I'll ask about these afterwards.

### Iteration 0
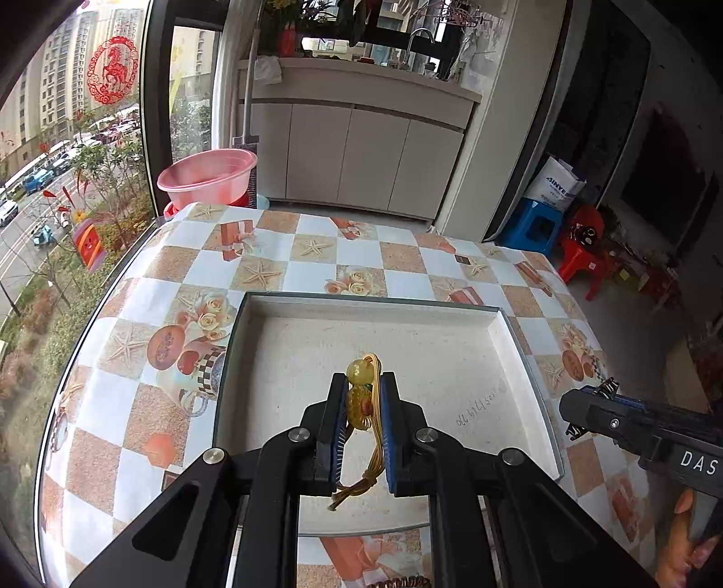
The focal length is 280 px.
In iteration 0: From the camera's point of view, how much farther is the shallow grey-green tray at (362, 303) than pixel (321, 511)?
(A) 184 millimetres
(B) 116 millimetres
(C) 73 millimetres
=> (B)
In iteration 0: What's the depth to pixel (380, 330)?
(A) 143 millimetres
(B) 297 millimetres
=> (B)

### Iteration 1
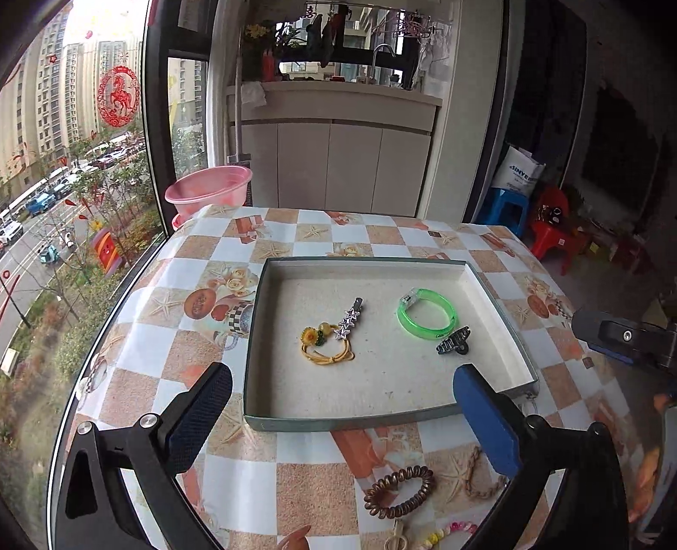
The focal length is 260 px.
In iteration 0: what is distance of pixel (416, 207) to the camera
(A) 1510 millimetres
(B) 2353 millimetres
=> (A)
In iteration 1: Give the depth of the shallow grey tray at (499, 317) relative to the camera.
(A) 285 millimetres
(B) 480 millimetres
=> (A)
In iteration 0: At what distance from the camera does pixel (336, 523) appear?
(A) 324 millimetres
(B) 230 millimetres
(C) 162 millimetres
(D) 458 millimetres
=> (C)
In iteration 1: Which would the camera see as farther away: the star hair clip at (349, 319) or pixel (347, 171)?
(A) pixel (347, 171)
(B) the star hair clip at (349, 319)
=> (A)
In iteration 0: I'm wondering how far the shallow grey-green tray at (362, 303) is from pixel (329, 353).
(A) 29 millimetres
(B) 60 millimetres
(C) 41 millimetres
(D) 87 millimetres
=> (B)
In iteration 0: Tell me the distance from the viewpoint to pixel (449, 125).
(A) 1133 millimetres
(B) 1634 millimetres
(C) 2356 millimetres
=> (A)
